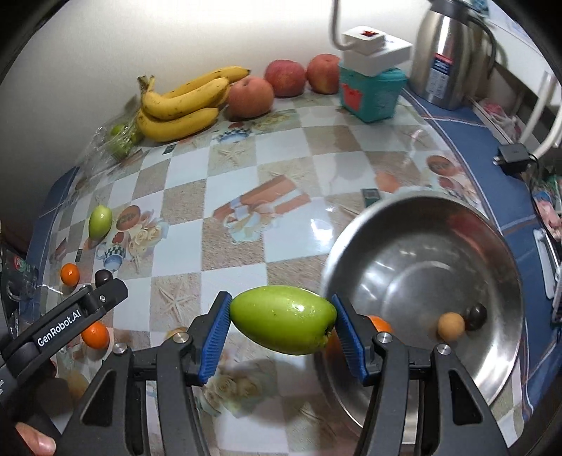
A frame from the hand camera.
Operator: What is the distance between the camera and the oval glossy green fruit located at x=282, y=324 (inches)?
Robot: approximately 3.9 in
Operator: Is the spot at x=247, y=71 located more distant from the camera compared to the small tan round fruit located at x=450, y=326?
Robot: yep
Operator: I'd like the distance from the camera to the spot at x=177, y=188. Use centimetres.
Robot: approximately 26.0 cm
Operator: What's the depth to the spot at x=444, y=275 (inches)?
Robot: approximately 6.6 in
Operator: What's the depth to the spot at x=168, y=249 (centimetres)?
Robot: approximately 22.3 cm
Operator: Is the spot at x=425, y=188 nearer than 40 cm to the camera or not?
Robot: yep
